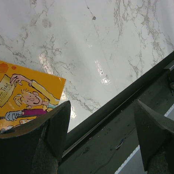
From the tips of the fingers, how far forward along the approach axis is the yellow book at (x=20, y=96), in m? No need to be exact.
approximately 0.02 metres
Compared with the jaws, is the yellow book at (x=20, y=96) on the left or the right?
left
